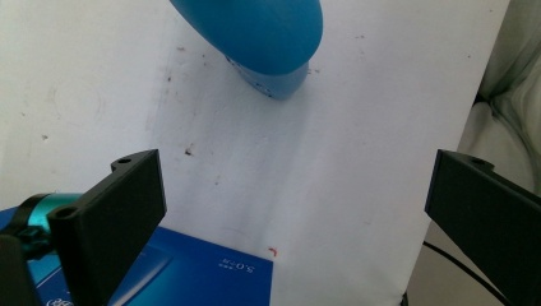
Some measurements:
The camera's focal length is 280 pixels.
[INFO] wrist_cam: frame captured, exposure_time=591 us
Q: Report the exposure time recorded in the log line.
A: 591 us
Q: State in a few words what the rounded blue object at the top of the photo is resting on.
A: a white, marked surface
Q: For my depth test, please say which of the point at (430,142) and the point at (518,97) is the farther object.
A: The point at (518,97)
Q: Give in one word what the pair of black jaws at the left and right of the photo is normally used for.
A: gripping
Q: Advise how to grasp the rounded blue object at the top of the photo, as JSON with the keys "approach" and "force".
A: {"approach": "close the jaws around opposite sides of its body", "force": "gentle"}
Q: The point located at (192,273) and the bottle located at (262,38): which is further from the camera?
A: The point located at (192,273)
